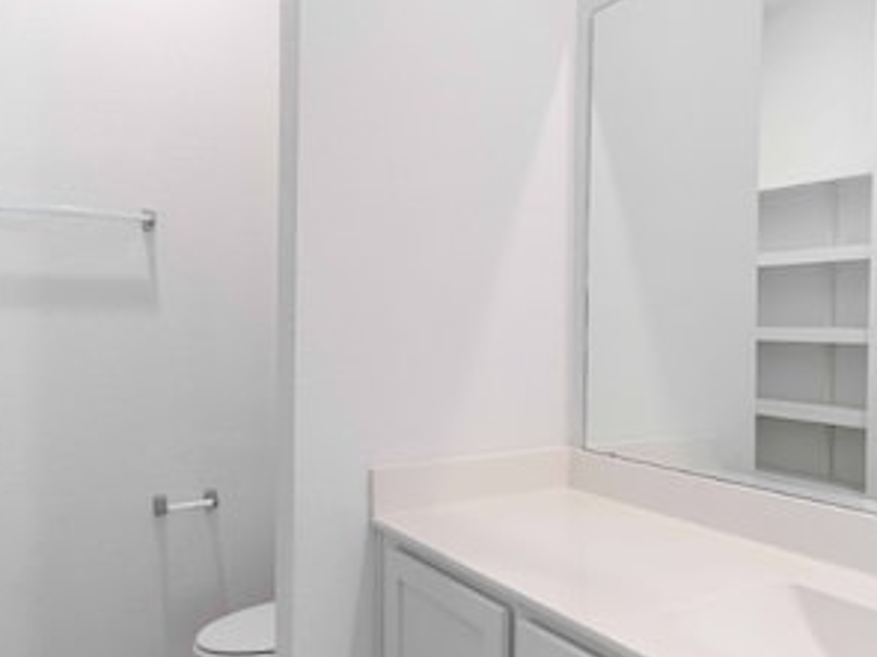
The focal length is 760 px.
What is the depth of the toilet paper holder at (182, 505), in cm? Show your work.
Edges: (151, 507), (220, 499)
Actual size ≈ 20.4 cm
Apparent size = √((220 - 151)² + (507 - 499)²) = 69 px
Distance from the camera = focal length · actual size / apparent size = 760 · 20.4 / 69 = 224.7 cm
